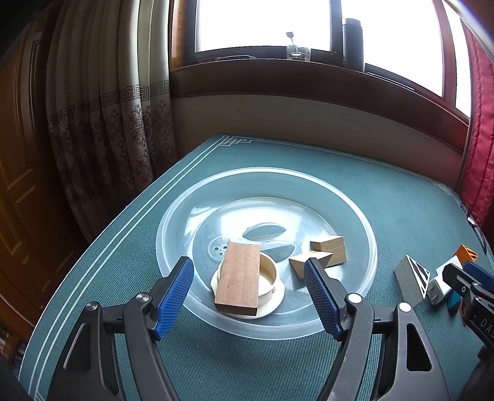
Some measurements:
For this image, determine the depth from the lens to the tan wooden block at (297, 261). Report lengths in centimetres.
Roughly 17.2 centimetres
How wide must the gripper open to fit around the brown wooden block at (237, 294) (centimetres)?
Roughly 2.7 centimetres
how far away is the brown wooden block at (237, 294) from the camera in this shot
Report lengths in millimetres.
Roughly 112 millimetres
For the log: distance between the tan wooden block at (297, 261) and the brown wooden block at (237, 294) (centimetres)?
Roughly 8.1 centimetres
